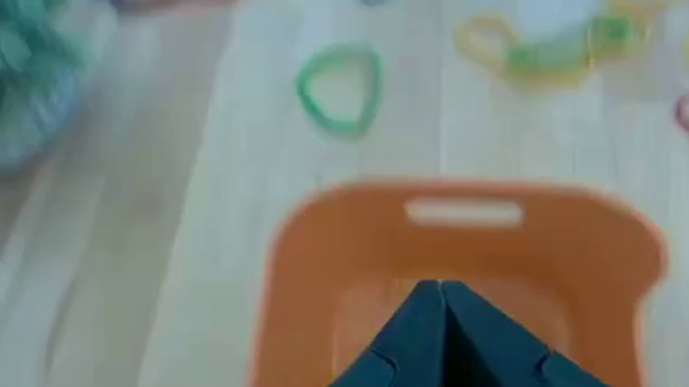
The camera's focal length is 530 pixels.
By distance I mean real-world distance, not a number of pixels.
pixel (x=209, y=220) / pixel (x=261, y=28) distance: 141 millimeters
pixel (x=48, y=377) depth: 262 millimeters
pixel (x=209, y=220) depth (from camera): 294 millimeters
camera-nearest of pixel (x=261, y=28) and pixel (x=186, y=261): pixel (x=186, y=261)
3D distance between pixel (x=637, y=110) and pixel (x=48, y=377): 346 millimeters
depth to pixel (x=240, y=148): 315 millimeters
distant one of pixel (x=637, y=110), pixel (x=535, y=318): pixel (x=637, y=110)
